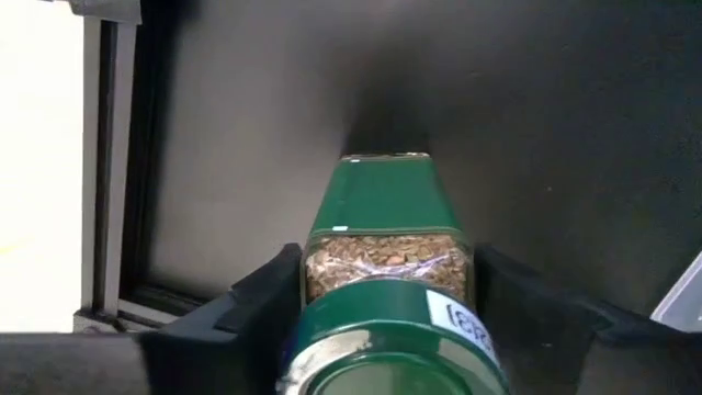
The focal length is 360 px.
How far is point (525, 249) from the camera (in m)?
0.165
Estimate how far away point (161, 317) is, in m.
0.182
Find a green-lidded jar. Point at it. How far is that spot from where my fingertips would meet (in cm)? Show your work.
Where the fingertips would meet: pixel (387, 265), depth ≈ 11.0 cm
Green-lidded jar: pixel (391, 339), depth ≈ 6.6 cm
Ahead = object depth − fingertip depth = 6.6 − 11.0 = -4.4 cm
Right of the fingertips ≈ -0.3 cm
Down from the fingertips ≈ 0.6 cm
Distance = √(ahead² + right² + down²) = √((-4.4)² + (-0.3)² + 0.6²) = 4.5 cm
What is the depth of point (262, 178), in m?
0.161
